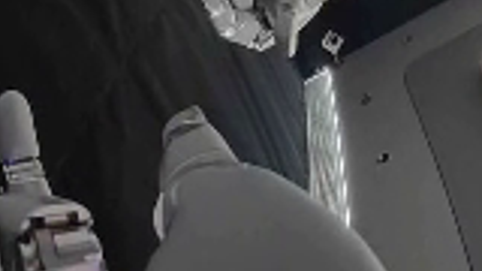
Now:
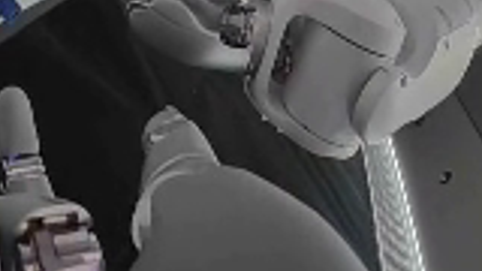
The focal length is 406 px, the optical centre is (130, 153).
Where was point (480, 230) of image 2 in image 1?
[411, 214]
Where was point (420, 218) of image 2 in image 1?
[354, 193]
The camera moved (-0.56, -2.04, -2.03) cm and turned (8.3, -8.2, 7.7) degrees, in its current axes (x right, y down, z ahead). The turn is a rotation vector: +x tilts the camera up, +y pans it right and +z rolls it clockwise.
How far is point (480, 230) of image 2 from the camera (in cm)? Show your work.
Same point in image 1: (411, 214)
Lens distortion: too large to triangulate
Depth: about 134.4 cm
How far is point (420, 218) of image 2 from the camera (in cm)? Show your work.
Same point in image 1: (354, 193)
Lens distortion: too large to triangulate
Depth: about 167.3 cm
